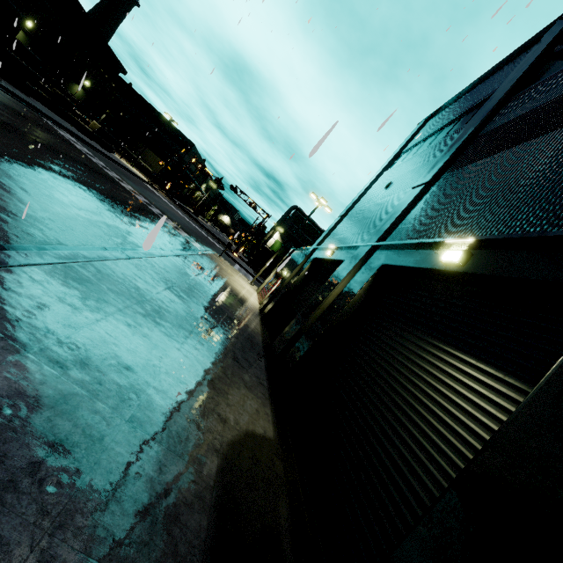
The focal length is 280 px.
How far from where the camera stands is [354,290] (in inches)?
308

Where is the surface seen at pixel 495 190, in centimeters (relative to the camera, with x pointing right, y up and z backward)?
(427, 182, -561)

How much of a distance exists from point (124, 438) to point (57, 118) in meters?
32.3

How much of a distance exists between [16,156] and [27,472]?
10.8 meters

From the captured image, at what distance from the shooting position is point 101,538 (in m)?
2.08

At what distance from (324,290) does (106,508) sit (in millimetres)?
7681

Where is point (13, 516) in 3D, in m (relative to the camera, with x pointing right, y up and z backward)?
(-1.75, -1.54, -1.84)

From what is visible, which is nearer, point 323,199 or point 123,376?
point 123,376

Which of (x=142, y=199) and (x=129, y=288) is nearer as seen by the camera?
(x=129, y=288)

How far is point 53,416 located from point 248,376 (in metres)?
4.59

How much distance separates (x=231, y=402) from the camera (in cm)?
517

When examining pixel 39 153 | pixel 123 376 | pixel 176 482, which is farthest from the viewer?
pixel 39 153

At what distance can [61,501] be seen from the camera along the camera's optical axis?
2.09 meters

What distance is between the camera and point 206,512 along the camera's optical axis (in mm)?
2893

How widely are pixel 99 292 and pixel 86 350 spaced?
1.77 metres

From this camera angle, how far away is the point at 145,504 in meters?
2.52

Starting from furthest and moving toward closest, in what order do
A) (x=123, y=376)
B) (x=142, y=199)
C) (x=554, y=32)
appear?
(x=142, y=199)
(x=554, y=32)
(x=123, y=376)

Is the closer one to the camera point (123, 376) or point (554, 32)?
point (123, 376)

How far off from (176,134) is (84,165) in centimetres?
4515

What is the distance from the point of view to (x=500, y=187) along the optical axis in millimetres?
5555

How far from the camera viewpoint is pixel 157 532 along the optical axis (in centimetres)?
239

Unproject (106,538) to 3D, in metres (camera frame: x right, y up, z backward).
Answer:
(-1.30, -1.92, -2.10)

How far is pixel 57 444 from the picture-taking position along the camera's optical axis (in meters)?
2.40
